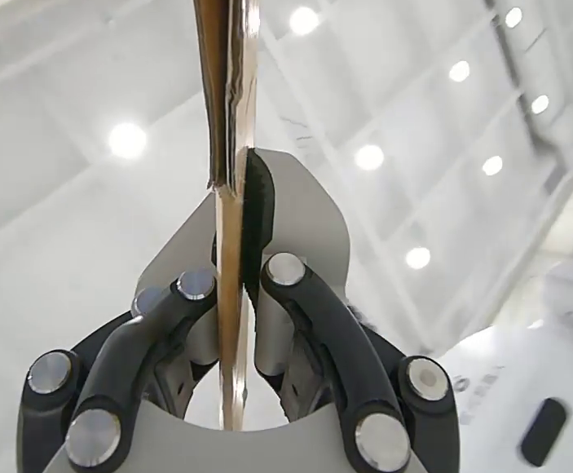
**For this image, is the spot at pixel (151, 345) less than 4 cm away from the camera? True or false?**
False.

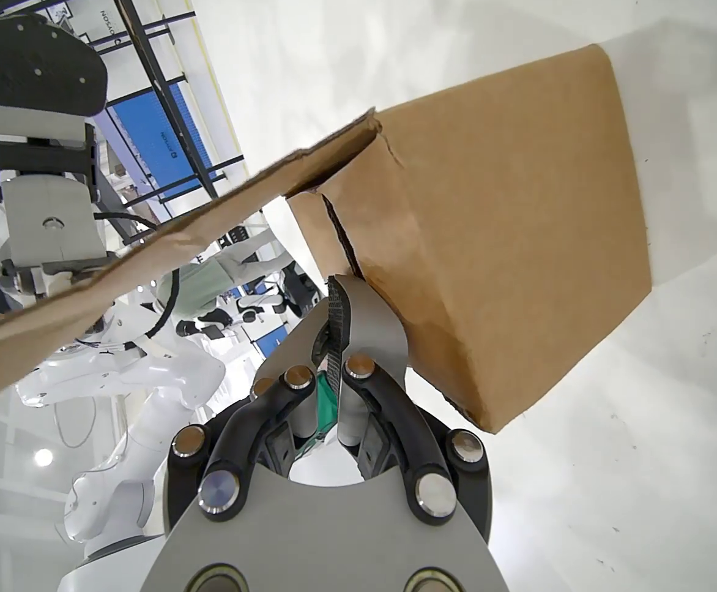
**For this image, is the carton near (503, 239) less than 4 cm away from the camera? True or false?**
False.

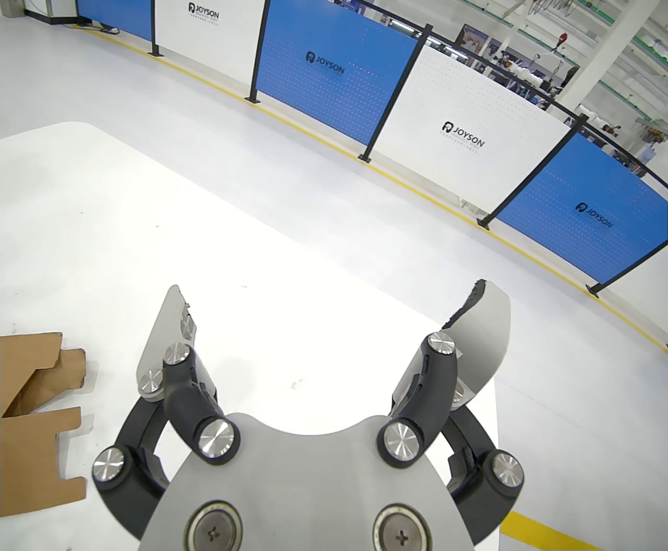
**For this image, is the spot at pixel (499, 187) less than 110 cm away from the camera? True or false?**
False.

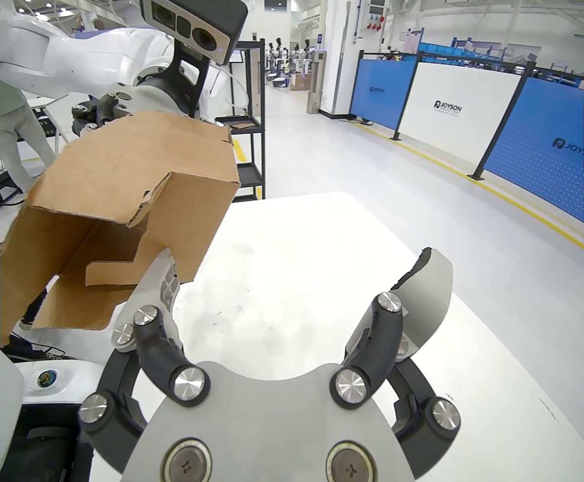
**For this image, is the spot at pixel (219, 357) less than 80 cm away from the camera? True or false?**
True.

